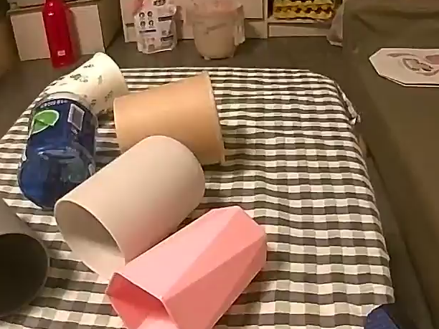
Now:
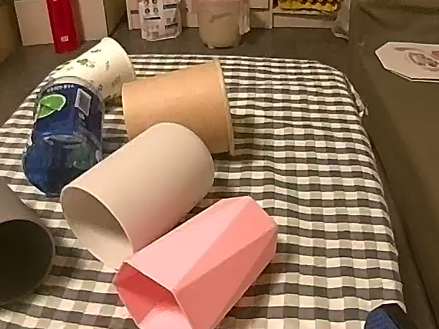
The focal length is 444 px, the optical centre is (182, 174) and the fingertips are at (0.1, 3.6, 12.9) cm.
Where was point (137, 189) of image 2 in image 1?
[129, 202]
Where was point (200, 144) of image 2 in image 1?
[190, 156]
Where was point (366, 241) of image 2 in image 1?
[356, 247]
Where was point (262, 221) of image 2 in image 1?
[252, 230]
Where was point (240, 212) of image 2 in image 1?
[229, 222]
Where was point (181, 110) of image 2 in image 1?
[171, 123]
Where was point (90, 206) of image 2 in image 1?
[83, 218]
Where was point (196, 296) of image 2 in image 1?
[186, 305]
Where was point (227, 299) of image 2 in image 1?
[217, 307]
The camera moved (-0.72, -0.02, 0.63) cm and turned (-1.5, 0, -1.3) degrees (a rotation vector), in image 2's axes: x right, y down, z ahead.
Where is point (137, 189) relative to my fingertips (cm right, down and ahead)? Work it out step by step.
In image 1: (129, 202)
Lens distortion: small
Without the rotation = (129, 202) rotated by (1.5, 0, 1.3) degrees = (129, 189)
Parallax in x = 129 − 137 = -8 px, too small to triangulate
Depth by eye ≈ 28.6 cm
Right of the camera = (x − centre x) × depth / focal length = (137 − 182) × 28.6 / 444 = -2.9 cm
Down from the camera = (y − centre y) × depth / focal length = (189 − 174) × 28.6 / 444 = 1.0 cm
From the fingertips = (right, down, depth) − fingertips = (-2.9, 1.0, 28.6) − (0.1, 3.6, 12.9) = (-3.0, -2.6, 15.7) cm
Between the fingers? no
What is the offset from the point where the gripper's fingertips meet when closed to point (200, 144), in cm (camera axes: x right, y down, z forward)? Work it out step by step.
In image 1: (190, 156)
Lens distortion: small
Without the rotation = (190, 156) rotated by (1.5, 0, 1.3) degrees = (191, 145)
Parallax in x = 191 − 200 = -9 px, too small to triangulate
Depth by eye ≈ 32.7 cm
Right of the camera = (x − centre x) × depth / focal length = (200 − 182) × 32.7 / 444 = 1.3 cm
Down from the camera = (y − centre y) × depth / focal length = (144 − 174) × 32.7 / 444 = -2.2 cm
From the fingertips = (right, down, depth) − fingertips = (1.3, -2.2, 32.7) − (0.1, 3.6, 12.9) = (1.2, -5.8, 19.8) cm
Between the fingers? no
